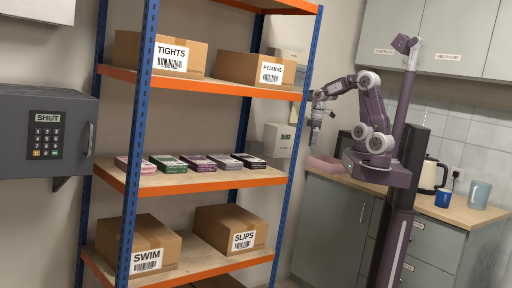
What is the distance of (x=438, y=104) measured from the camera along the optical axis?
9.293ft

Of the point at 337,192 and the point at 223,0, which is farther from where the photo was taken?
the point at 337,192

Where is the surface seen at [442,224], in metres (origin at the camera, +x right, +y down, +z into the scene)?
(0.985, 0.425, 2.211)

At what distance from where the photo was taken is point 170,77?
1.565 m

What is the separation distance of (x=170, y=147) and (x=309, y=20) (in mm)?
1197

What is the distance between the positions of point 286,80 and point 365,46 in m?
1.093

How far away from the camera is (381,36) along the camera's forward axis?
2800 millimetres

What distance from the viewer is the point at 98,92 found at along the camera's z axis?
1846 millimetres

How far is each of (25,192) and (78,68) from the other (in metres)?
0.564

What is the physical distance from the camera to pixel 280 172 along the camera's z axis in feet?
7.169

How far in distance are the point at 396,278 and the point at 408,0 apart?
5.590 feet

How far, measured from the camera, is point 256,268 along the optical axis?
2.837 m

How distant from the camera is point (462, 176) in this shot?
106.64 inches

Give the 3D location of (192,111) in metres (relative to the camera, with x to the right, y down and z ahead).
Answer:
(-0.334, -0.171, 2.202)

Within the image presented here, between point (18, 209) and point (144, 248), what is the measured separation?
21.74 inches

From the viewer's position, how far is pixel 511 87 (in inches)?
99.01

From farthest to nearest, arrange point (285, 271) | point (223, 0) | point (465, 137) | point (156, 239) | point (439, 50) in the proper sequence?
point (285, 271) > point (465, 137) > point (439, 50) > point (223, 0) > point (156, 239)

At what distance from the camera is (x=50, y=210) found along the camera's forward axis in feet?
6.021

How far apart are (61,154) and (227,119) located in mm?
1022

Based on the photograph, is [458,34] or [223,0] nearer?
[223,0]

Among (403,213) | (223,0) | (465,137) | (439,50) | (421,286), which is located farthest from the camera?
(465,137)

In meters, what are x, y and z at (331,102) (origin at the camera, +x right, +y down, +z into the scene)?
(0.533, -0.293, 2.953)

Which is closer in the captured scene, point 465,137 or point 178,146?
point 178,146
